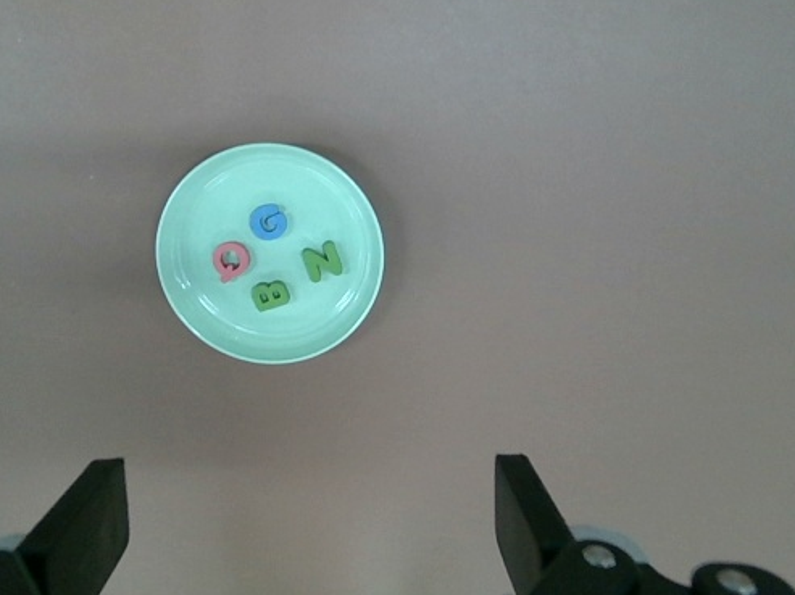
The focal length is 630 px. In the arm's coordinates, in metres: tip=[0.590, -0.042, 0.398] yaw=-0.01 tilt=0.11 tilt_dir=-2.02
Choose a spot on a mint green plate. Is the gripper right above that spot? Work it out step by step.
Mint green plate: pixel (281, 305)
Spot straight below the gripper: (356, 210)
Gap right in the image ≈ -0.070 m
Gap up in the image ≈ -0.090 m
Image right, in the arm's axes = (cos(yaw), sin(yaw)) = (cos(-0.01), sin(-0.01)) = (1.000, -0.010)
Image up, in the arm's axes = (-sin(yaw), cos(yaw)) = (0.010, 1.000)
Move = gap right * image right + gap up * image up = -0.070 * (1.000, -0.010) + (-0.090) * (0.010, 1.000) = (-0.071, -0.089) m
New position = tip + move = (0.590, -0.042) + (-0.071, -0.089) = (0.519, -0.131) m
Length of the move = sqrt((-0.071)^2 + (-0.089)^2) = 0.114 m
Lined up (within 0.02 m)? 0.114 >= 0.02, so no
